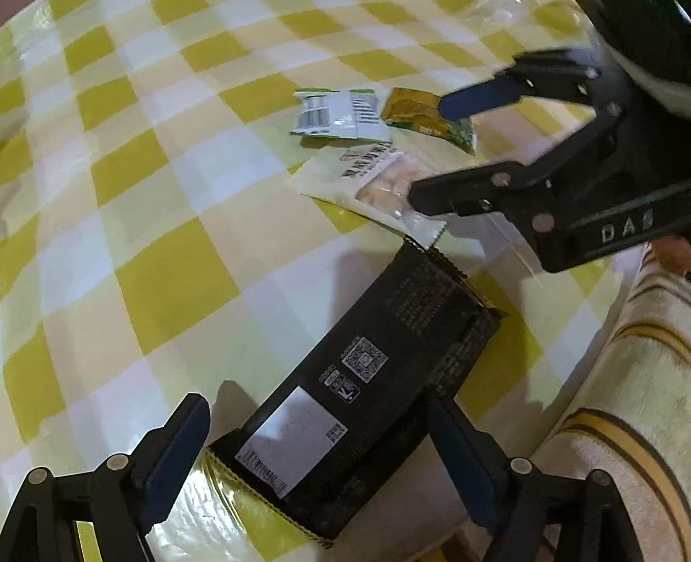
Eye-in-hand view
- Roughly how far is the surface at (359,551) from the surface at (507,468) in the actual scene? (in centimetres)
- I'd say 10.0 centimeters.
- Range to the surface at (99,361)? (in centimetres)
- Approximately 14.2 centimeters.
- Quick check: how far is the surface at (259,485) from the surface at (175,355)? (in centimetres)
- That's roughly 8.3 centimeters.
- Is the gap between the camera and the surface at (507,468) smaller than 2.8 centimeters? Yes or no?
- No
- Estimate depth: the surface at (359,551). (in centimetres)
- I'd estimate 11.4 centimeters.
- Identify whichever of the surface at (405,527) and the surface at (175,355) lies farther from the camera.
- I'd go with the surface at (175,355).
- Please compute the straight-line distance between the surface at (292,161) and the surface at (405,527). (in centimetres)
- My estimate is 23.5 centimeters.
